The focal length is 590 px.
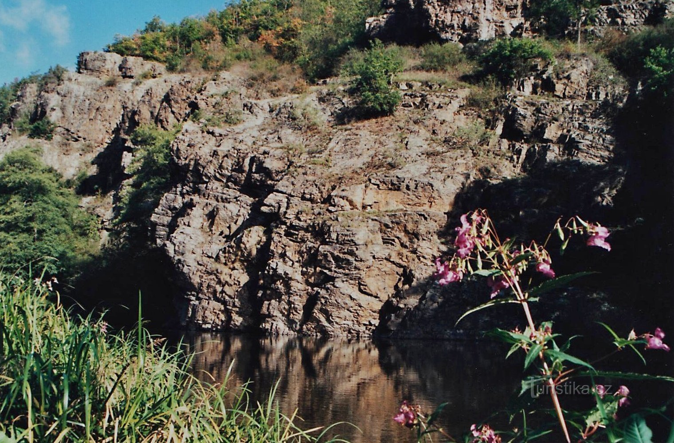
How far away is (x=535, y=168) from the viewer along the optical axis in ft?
77.0

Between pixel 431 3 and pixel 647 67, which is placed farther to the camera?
pixel 431 3

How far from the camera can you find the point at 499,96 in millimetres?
27203

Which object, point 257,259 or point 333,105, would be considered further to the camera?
point 333,105

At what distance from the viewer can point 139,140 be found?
120 ft

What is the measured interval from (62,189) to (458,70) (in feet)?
83.1

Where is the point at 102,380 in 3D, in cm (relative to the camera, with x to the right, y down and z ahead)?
(-180, 122, 450)

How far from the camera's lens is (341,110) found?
2877 centimetres

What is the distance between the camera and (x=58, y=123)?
4150 centimetres

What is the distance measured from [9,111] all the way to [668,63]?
44040 mm

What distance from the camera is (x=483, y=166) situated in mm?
23875

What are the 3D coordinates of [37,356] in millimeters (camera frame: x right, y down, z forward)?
(-2067, 936, 4059)

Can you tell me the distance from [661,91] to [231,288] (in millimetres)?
18599

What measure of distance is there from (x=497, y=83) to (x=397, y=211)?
32.8ft

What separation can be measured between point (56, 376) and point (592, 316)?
16.8 m

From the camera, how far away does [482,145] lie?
25.1 m

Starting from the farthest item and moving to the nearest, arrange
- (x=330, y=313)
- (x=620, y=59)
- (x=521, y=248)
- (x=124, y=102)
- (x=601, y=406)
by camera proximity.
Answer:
(x=124, y=102) > (x=620, y=59) > (x=330, y=313) > (x=521, y=248) > (x=601, y=406)

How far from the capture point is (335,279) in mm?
21422

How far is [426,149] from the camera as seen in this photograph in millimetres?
24859

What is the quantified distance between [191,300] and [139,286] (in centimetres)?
362

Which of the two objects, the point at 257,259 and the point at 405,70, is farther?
the point at 405,70

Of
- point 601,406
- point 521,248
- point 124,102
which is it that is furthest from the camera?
point 124,102

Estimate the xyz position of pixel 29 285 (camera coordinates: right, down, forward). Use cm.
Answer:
(-285, 59, 546)
